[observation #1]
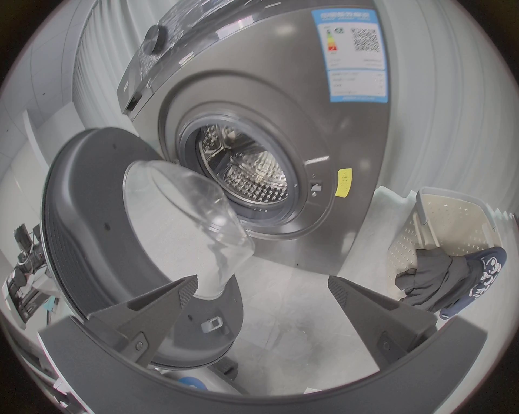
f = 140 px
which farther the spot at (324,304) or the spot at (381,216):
the spot at (381,216)
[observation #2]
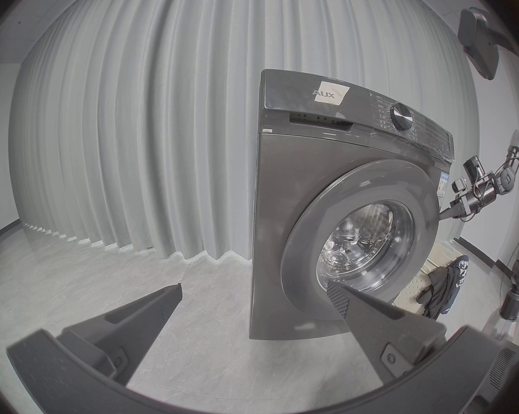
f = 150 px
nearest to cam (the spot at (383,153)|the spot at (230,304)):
the spot at (383,153)
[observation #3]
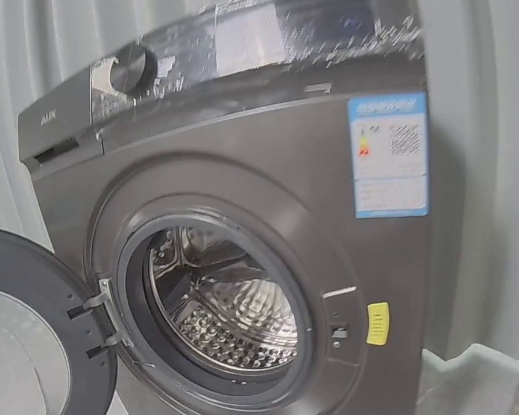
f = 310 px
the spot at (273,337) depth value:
58.5 cm
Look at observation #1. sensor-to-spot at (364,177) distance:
17.2 cm
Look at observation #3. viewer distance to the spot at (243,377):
47.7 cm
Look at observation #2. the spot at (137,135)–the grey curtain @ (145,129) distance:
5.0 cm
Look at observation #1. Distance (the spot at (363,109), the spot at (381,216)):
74.6 cm
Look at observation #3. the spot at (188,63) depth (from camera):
32.2 cm
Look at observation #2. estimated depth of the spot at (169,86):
58.2 cm
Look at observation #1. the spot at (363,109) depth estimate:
11.4 cm
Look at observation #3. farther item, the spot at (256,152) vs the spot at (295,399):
the spot at (295,399)
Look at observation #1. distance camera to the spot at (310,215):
27.9 cm
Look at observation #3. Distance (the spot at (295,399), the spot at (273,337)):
21.4 cm
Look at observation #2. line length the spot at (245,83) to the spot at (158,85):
47.4 cm
